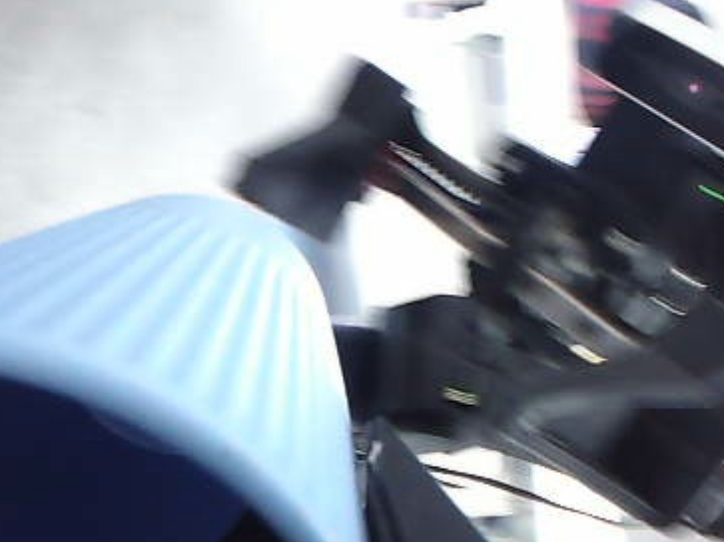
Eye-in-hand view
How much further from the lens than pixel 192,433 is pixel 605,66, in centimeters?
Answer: 18.8
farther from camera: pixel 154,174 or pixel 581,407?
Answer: pixel 154,174
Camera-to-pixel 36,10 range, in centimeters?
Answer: 32.8
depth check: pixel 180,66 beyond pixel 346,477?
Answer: Yes
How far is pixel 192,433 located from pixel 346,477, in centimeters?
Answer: 2.4
